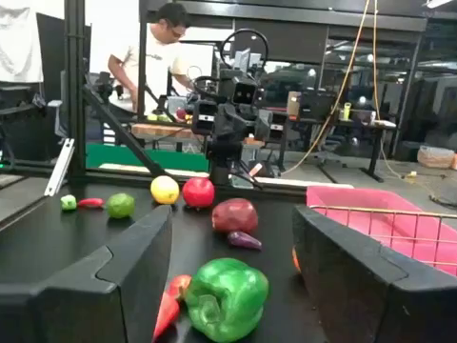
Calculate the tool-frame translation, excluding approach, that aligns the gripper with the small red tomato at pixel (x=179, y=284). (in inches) left 1.9 in, down 7.7 in
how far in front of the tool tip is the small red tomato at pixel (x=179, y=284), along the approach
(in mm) roughly 195 mm
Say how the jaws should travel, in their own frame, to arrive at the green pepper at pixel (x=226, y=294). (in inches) right 0.1 in, down 6.2 in, forward 5.4 in
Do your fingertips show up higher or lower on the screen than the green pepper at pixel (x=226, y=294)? higher
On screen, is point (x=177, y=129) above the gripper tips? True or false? true
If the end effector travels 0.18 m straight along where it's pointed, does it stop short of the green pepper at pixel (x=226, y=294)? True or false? false
